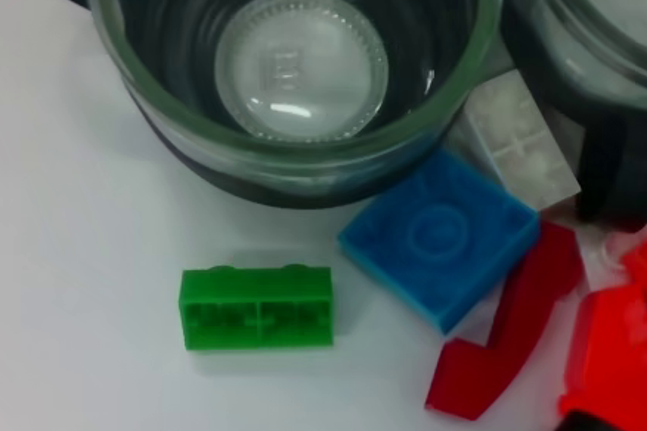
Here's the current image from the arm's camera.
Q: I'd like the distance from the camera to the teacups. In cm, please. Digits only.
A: 21.4
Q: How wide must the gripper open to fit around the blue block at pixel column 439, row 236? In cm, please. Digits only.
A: 3.2
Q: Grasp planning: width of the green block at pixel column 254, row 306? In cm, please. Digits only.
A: 1.7
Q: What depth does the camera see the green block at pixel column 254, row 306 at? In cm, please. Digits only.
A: 19.0
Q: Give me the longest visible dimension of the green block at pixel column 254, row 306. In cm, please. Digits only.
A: 3.1
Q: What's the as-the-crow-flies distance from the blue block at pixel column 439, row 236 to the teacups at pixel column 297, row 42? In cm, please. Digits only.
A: 6.0
